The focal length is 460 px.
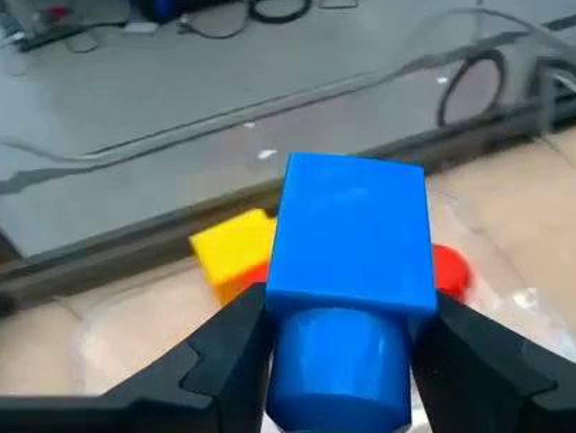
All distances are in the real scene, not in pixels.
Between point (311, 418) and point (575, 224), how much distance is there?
0.773ft

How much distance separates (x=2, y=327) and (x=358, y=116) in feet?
0.82

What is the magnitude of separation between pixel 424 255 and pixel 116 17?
2.47 m

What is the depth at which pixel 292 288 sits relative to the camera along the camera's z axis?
88 mm

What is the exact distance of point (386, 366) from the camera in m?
0.08

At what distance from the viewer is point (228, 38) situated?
201.5cm

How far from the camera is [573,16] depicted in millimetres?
1902

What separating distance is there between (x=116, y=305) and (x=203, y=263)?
64mm

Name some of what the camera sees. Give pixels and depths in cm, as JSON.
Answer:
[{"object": "small blue brick", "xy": [348, 254], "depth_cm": 9.3}]

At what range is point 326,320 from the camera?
8.6cm

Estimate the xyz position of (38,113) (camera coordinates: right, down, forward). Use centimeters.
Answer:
(-98.3, -40.5, 180.9)

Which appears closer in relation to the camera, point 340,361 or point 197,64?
point 340,361

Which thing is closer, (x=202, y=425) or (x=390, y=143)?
(x=202, y=425)

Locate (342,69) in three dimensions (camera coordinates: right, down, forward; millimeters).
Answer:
(217, -575, 1808)

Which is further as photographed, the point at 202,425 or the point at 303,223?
the point at 303,223

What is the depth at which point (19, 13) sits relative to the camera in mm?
2282

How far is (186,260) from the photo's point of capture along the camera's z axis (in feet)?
0.84

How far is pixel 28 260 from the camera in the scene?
24.0 centimetres
